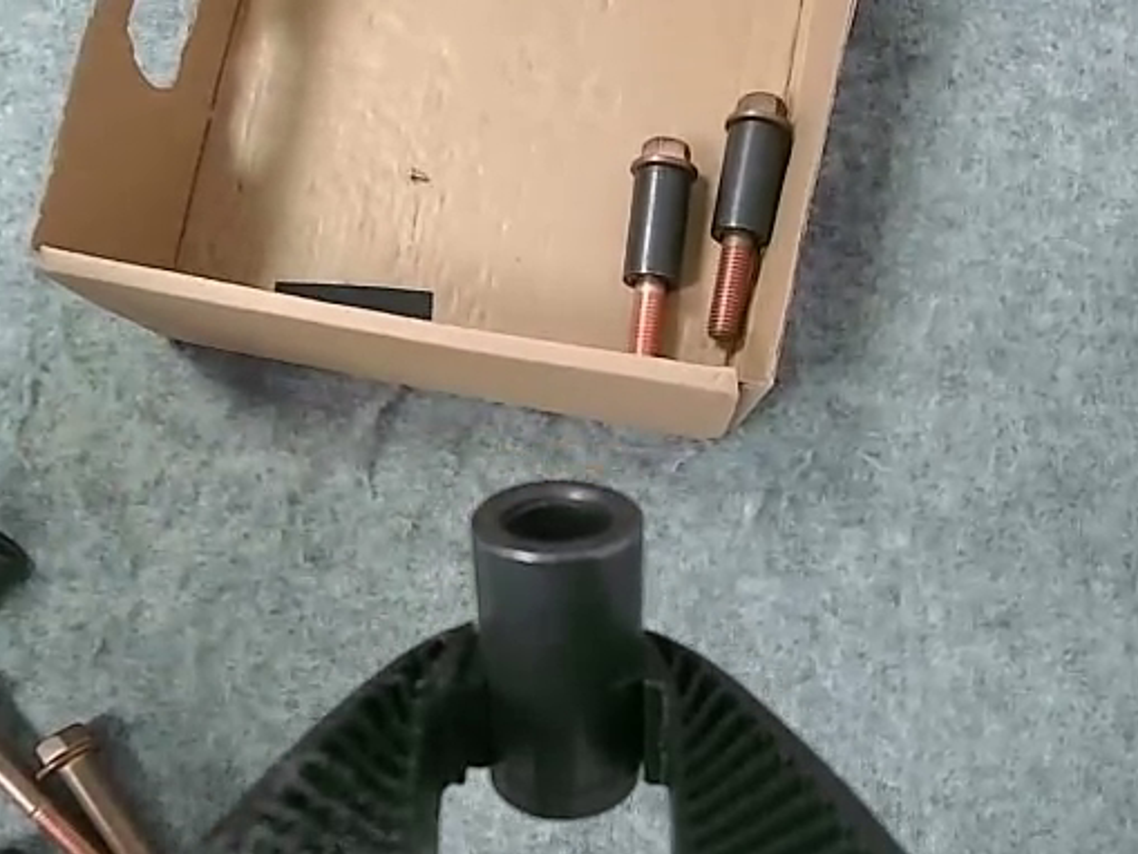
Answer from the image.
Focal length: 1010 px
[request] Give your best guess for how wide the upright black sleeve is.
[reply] 0.021 meters
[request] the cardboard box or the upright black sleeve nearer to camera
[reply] The upright black sleeve
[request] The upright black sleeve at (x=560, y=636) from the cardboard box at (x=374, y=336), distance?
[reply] 0.163 meters
